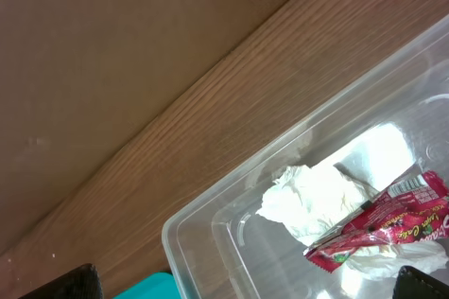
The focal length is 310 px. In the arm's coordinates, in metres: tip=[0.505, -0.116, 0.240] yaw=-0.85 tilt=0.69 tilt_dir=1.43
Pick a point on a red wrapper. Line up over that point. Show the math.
Red wrapper: pixel (415, 213)
Going straight down, the gripper lands at: (350, 225)
Gap right in the image ≈ 0.049 m
Gap up in the image ≈ 0.010 m
Image right, in the arm's axes = (cos(yaw), sin(yaw)) = (cos(-0.85), sin(-0.85)) = (0.660, -0.751)
Image up, in the arm's axes = (-sin(yaw), cos(yaw)) = (0.751, 0.660)
Move = gap right * image right + gap up * image up = 0.049 * (0.660, -0.751) + 0.010 * (0.751, 0.660) = (0.040, -0.030) m
Goal = tip + move = (0.505, -0.116) + (0.040, -0.030) = (0.545, -0.146) m
Length of the move = sqrt(0.040^2 + (-0.030)^2) = 0.050 m
Lined up to begin with (within 0.02 m)? 0.050 >= 0.02, so no
